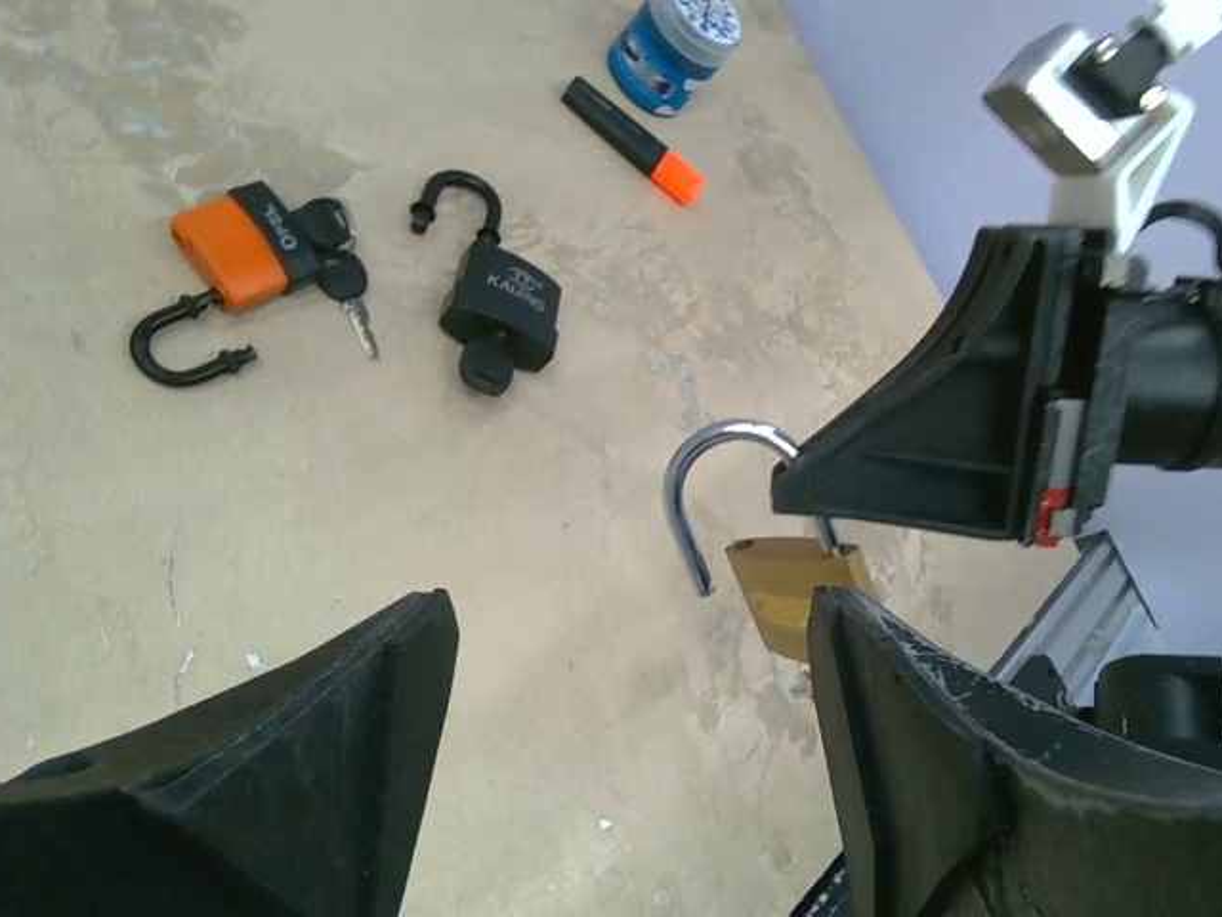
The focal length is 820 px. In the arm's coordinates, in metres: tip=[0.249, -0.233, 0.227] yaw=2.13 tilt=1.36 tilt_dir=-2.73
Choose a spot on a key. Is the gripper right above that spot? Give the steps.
Key: pixel (319, 214)
Going straight down, the gripper lands at: (315, 752)
Error right in the image ≈ -0.050 m
Error up in the image ≈ 0.221 m
Image right, in the arm's axes = (cos(yaw), sin(yaw)) = (cos(2.13), sin(2.13)) = (-0.531, 0.848)
Image up, in the arm's axes = (-sin(yaw), cos(yaw)) = (-0.848, -0.531)
Move = error right × image right + error up × image up = -0.050 × (-0.531, 0.848) + 0.221 × (-0.848, -0.531) = (-0.161, -0.160) m
New position = tip + move = (0.249, -0.233) + (-0.161, -0.160) = (0.088, -0.393) m
Length of the move = √((-0.161)² + (-0.160)²) = 0.227 m
Lined up (within 0.02 m)? 0.227 ≥ 0.02, so no
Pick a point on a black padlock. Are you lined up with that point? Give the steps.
Black padlock: pixel (501, 306)
Going straight down, the gripper lands at: (315, 752)
Error right in the image ≈ 0.036 m
Error up in the image ≈ 0.205 m
Image right, in the arm's axes = (cos(yaw), sin(yaw)) = (cos(2.13), sin(2.13)) = (-0.531, 0.848)
Image up, in the arm's axes = (-sin(yaw), cos(yaw)) = (-0.848, -0.531)
Move = error right × image right + error up × image up = 0.036 × (-0.531, 0.848) + 0.205 × (-0.848, -0.531) = (-0.193, -0.078) m
New position = tip + move = (0.249, -0.233) + (-0.193, -0.078) = (0.056, -0.311) m
Length of the move = √((-0.193)² + (-0.078)²) = 0.208 m
Lined up (within 0.02 m)? 0.208 ≥ 0.02, so no
